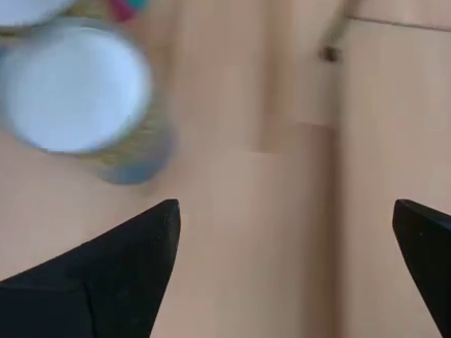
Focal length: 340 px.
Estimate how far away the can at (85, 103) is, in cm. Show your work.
Physical size ≈ 6.5 cm
Edge pixels: (62, 154), (119, 31)
Apparent size = √((119 − 62)² + (154 − 31)²) = 136 px
Distance = focal length × physical size / apparent size = 340 × 6.5 / 136 = 16.2 cm
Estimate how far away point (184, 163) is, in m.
0.25
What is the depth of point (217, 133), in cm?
25.7
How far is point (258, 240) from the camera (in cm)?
24.3
